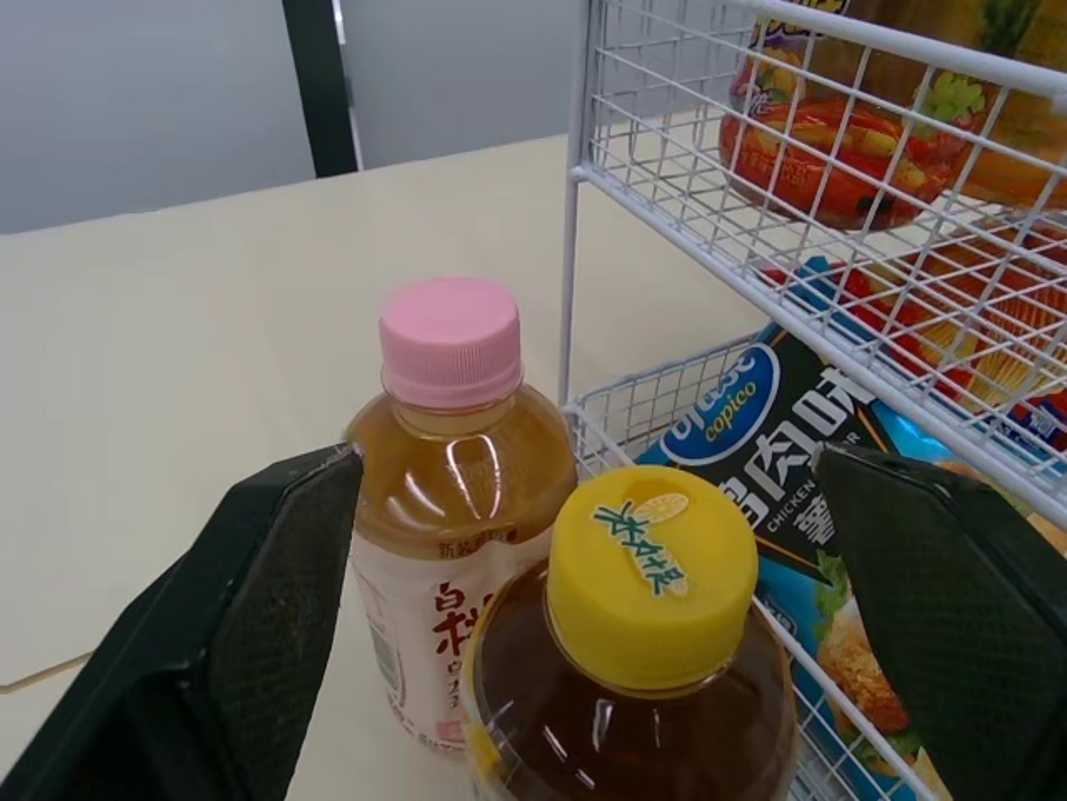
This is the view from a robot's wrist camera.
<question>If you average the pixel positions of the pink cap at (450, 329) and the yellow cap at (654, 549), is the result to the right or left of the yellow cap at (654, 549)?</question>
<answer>left</answer>
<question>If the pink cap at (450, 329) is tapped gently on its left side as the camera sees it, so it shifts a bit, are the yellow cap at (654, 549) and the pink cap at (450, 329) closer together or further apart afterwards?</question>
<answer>closer together</answer>
